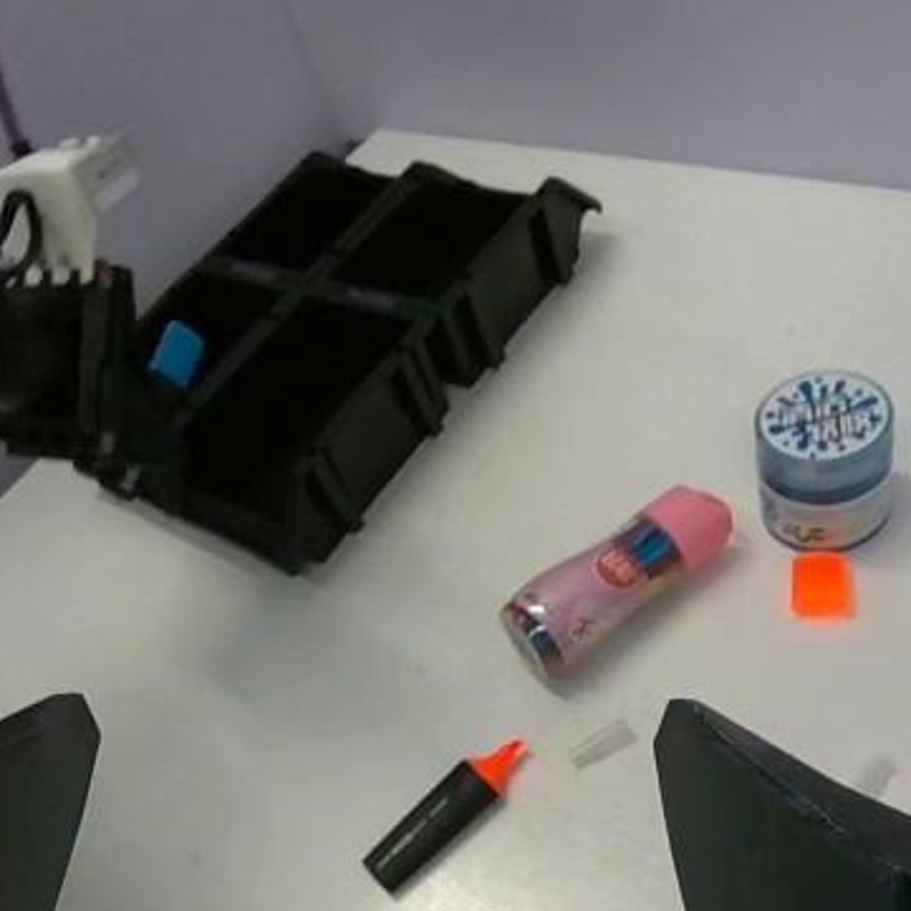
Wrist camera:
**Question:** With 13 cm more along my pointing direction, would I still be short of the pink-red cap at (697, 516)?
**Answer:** Yes

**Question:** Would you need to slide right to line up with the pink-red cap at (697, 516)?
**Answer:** Yes

